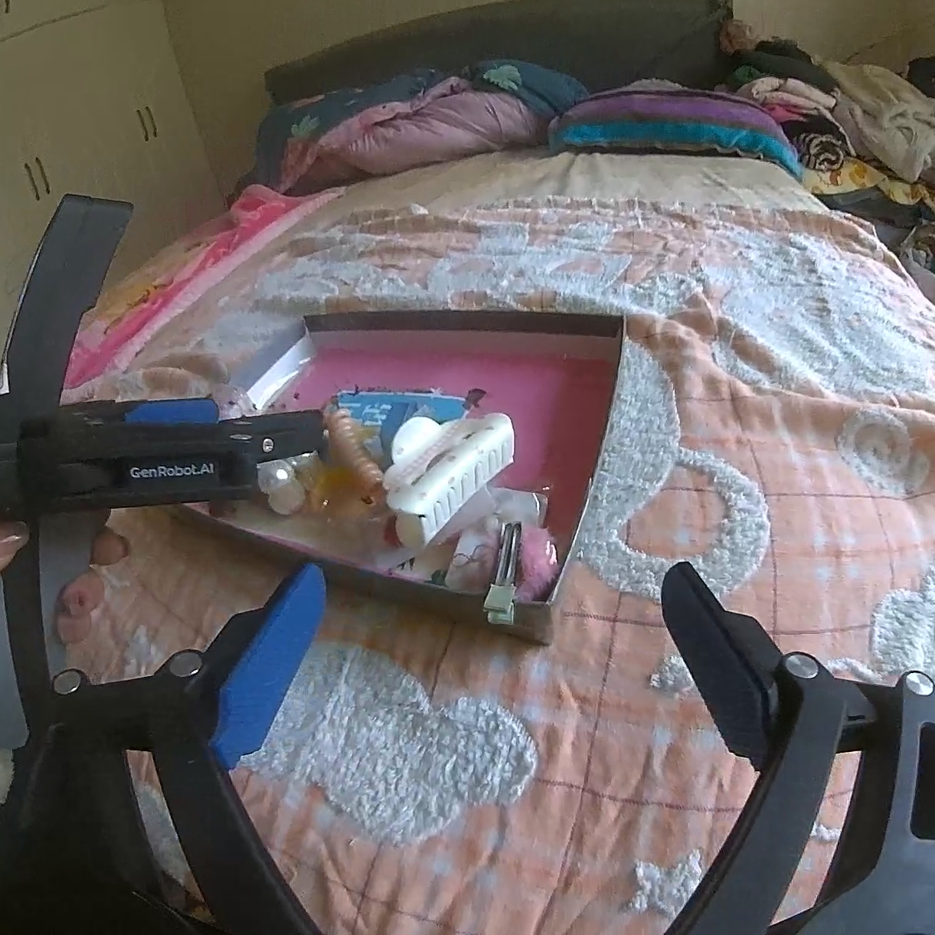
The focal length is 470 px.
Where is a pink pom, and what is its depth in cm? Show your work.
Location: (541, 567)
Endpoints: (535, 600), (543, 527)
Span in pixels = sqrt((543 - 535)**2 + (600 - 527)**2) = 73 px
Physical span ~ 3.1 cm
Distance = focal length * physical span / span in pixels = 470 * 3.1 / 73 = 20.0 cm
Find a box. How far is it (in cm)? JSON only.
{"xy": [545, 369], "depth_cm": 34.4}
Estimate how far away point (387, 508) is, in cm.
24.4
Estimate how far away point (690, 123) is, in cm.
85.1
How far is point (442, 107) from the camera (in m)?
1.079
